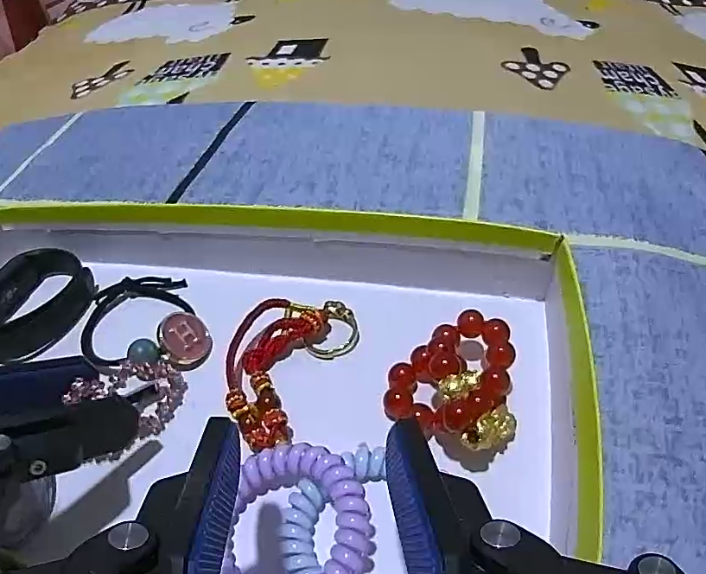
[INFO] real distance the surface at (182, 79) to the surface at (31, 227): 40.2 centimeters
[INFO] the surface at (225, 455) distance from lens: 10.5 centimeters
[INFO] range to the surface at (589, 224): 23.5 centimeters
